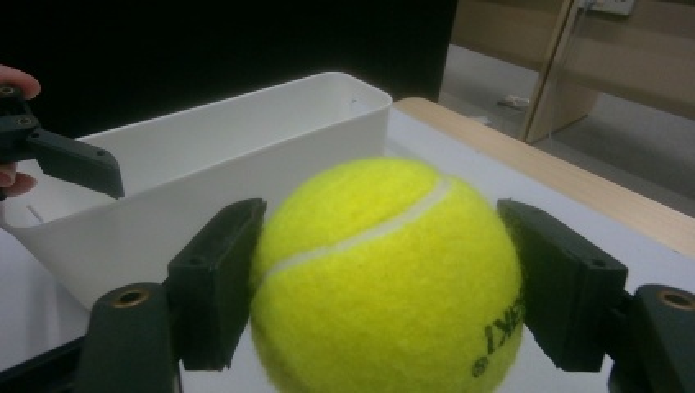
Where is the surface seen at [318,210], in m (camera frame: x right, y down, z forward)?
(-0.005, 0.002, 0.066)

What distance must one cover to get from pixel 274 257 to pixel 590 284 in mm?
57

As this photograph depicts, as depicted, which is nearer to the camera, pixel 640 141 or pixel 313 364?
pixel 313 364

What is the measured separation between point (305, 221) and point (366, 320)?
2.2cm

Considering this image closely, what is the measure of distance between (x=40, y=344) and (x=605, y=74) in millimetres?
1789

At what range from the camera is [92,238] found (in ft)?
0.676

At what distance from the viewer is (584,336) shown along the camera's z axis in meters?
0.066

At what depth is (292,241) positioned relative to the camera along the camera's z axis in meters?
0.065

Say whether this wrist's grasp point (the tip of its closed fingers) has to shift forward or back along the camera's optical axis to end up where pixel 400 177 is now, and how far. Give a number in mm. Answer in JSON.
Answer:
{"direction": "back", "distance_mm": 44}

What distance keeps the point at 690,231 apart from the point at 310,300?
1.458 ft

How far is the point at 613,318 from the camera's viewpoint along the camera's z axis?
0.208 ft

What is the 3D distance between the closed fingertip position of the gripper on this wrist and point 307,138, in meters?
0.167

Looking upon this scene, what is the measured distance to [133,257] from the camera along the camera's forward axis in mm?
229

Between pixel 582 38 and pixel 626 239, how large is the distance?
1460 millimetres

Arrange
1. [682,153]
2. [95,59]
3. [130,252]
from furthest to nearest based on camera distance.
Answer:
1. [682,153]
2. [95,59]
3. [130,252]

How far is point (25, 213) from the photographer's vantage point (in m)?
0.233

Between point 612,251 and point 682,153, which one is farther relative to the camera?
point 682,153

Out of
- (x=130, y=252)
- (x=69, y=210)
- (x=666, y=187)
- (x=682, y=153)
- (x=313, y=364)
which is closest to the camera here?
(x=313, y=364)

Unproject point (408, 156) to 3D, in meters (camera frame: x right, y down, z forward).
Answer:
(0.072, -0.047, 0.410)

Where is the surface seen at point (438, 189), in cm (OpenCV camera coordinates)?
(1.7, -0.2, 6.6)

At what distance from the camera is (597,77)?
1423 millimetres

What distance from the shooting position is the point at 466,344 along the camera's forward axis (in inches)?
2.11

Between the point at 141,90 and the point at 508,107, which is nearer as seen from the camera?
the point at 141,90

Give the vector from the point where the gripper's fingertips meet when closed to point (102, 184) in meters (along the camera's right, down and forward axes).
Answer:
(-0.124, -0.015, 0.055)

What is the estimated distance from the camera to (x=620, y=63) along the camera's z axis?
134.3 centimetres

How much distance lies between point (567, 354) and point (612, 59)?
171.6cm

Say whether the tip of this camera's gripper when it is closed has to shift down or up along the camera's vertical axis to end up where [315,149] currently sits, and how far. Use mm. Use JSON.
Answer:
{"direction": "up", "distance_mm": 45}
